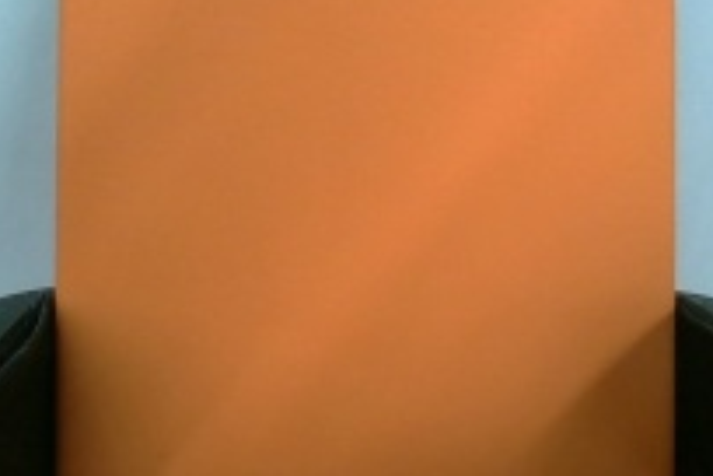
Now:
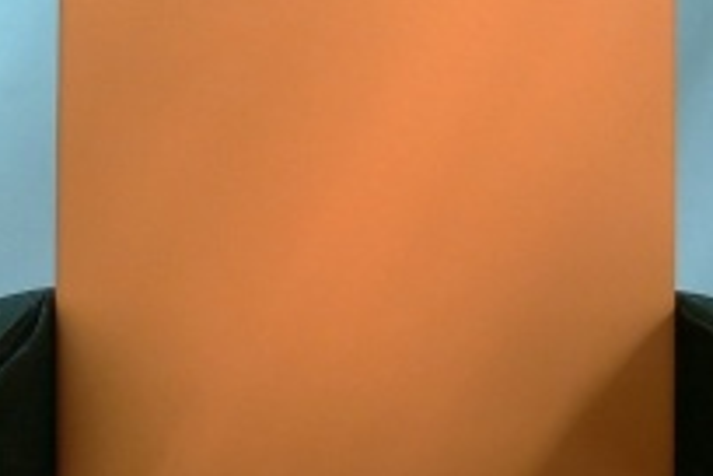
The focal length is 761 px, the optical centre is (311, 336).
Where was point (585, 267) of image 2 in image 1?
moved
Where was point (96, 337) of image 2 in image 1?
moved
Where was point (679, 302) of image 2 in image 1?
on the gripper
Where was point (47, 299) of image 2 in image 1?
on the gripper
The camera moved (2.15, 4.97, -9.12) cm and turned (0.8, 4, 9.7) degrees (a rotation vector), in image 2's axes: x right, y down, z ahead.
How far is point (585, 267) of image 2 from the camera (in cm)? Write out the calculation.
Same point in image 1: it moved, so can't triangulate
Estimated depth: about 8.5 cm
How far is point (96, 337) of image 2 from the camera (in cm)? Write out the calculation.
Same point in image 1: it moved, so can't triangulate
Estimated depth: about 8.4 cm
